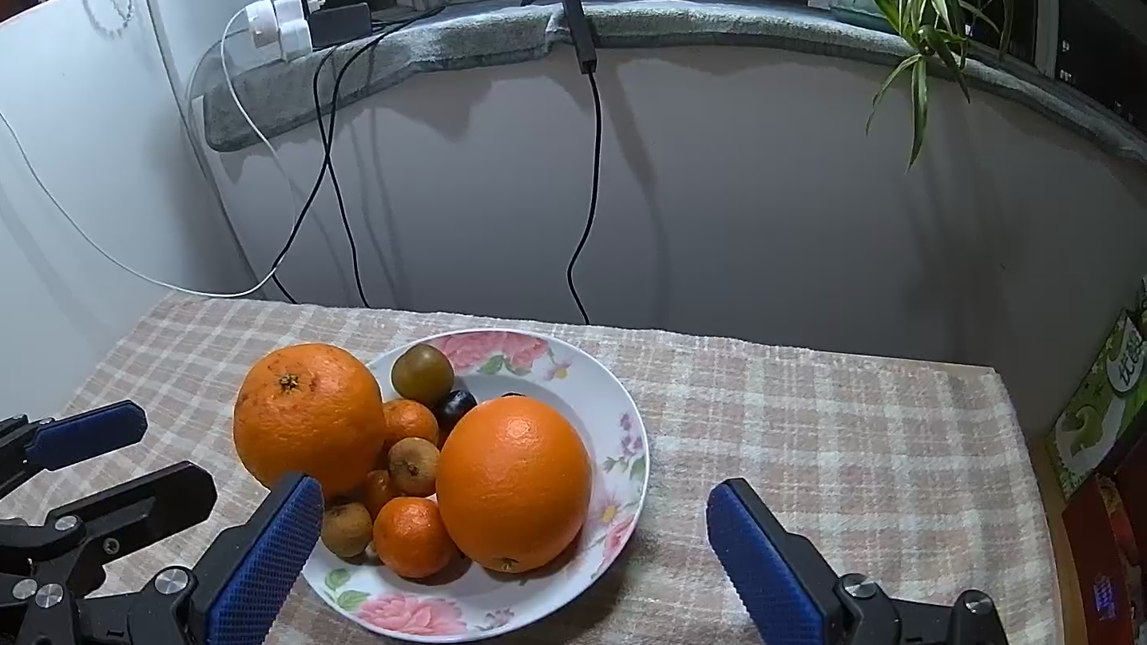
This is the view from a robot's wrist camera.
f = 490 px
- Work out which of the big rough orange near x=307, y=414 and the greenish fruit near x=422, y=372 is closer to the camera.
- the big rough orange
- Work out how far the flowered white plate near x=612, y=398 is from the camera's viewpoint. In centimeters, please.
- 24.1 cm
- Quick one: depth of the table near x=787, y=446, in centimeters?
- 23.3 cm
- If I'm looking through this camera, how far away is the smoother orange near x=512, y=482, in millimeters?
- 174 mm
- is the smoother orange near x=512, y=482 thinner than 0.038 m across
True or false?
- false
